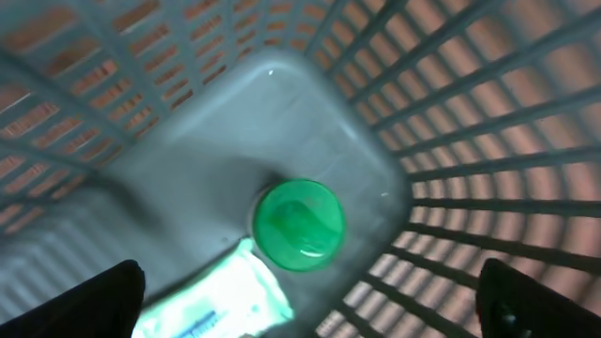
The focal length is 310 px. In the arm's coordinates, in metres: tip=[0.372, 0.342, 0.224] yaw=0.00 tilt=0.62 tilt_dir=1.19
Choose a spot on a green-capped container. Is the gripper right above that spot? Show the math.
Green-capped container: pixel (299, 225)
Going straight down, the gripper lands at: (262, 244)
Gap right in the picture ≈ 0.021 m
Gap up in the picture ≈ 0.011 m
Picture right, in the arm's axes = (cos(yaw), sin(yaw)) = (cos(0.00), sin(0.00)) = (1.000, 0.000)
Picture up, in the arm's axes = (-sin(yaw), cos(yaw)) = (0.000, 1.000)
Move = gap right × picture right + gap up × picture up = 0.021 × (1.000, 0.000) + 0.011 × (0.000, 1.000) = (0.021, 0.011) m
Target = tip + move = (0.372, 0.342) + (0.021, 0.011) = (0.393, 0.353) m
Length of the move = √(0.021² + 0.011²) = 0.024 m
Lined up (within 0.02 m)? 0.024 ≥ 0.02, so no
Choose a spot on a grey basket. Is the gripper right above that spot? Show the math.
Grey basket: pixel (488, 112)
Going straight down, the gripper lands at: (262, 244)
Gap right in the picture ≈ 0.149 m
Gap up in the picture ≈ 0.087 m
Picture right, in the arm's axes = (cos(yaw), sin(yaw)) = (cos(0.00), sin(0.00)) = (1.000, 0.000)
Picture up, in the arm's axes = (-sin(yaw), cos(yaw)) = (0.000, 1.000)
Move = gap right × picture right + gap up × picture up = 0.149 × (1.000, 0.000) + 0.087 × (0.000, 1.000) = (0.149, 0.087) m
Target = tip + move = (0.372, 0.342) + (0.149, 0.087) = (0.521, 0.429) m
Length of the move = √(0.149² + 0.087²) = 0.173 m
Lined up (within 0.02 m)? 0.173 ≥ 0.02, so no
